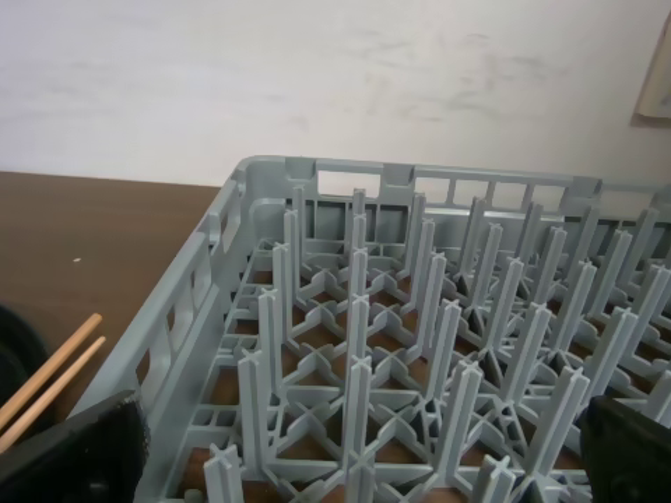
How far ahead of the fingertips is the grey plastic lattice rack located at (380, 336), measured along the gripper's pointing direction? In centimeters, please. A rough figure will do.
=> Roughly 23 cm ahead of the tips.
In this wrist-cam shot, is the grey plastic lattice rack on the left or the right side of the fingers?
=> Pretty sure it's right.
